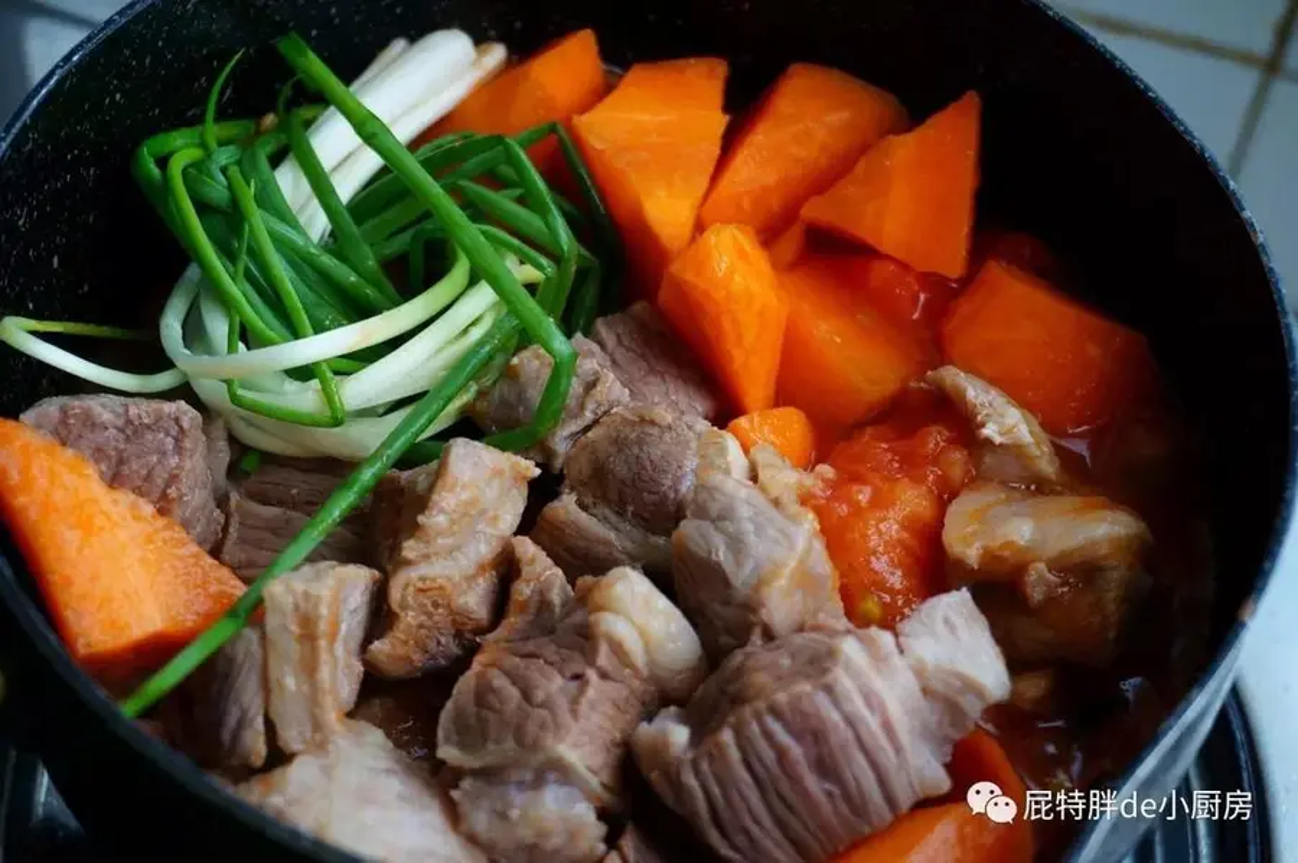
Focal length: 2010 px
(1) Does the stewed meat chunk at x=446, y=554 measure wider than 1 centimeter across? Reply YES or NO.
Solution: YES
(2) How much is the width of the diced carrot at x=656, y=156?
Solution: approximately 2.6 centimeters
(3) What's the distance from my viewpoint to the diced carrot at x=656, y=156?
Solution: approximately 37.5 centimeters
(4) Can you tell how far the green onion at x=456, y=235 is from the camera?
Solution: approximately 34.5 centimeters
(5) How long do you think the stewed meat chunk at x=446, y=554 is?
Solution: approximately 3.9 centimeters
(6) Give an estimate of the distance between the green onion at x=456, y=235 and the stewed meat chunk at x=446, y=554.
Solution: approximately 5.9 centimeters
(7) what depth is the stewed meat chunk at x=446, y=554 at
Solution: approximately 31.9 centimeters
